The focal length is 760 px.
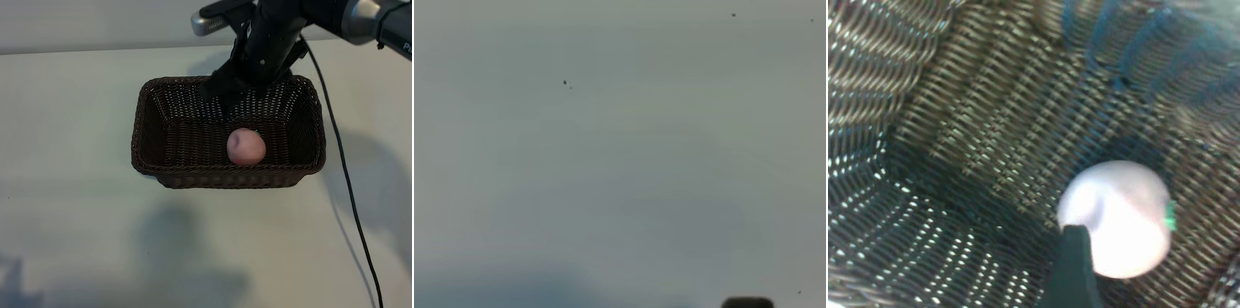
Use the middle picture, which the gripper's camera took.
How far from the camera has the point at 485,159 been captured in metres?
0.34

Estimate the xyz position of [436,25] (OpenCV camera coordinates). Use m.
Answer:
(-0.088, -0.062, 0.369)

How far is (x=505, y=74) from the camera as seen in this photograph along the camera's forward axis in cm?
35.5

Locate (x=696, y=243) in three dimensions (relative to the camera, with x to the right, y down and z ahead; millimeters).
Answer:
(31, 36, 316)

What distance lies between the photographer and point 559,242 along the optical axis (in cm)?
32.0

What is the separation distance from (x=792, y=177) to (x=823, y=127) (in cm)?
2.8

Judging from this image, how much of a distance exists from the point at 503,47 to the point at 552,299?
4.83 inches

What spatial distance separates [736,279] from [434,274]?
122 millimetres

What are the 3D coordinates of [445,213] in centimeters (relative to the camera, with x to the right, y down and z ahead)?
(-7.3, 2.5, 32.9)

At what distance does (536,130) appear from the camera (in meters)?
0.34

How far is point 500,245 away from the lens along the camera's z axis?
1.054ft

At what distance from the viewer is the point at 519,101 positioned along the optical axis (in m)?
0.35

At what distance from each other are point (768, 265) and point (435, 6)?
201 millimetres

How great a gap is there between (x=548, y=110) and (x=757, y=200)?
101mm

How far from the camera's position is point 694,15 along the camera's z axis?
36.3cm

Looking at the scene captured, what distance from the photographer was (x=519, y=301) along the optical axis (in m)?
0.31

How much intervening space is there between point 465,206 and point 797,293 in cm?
14.1

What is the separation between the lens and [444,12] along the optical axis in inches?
14.67
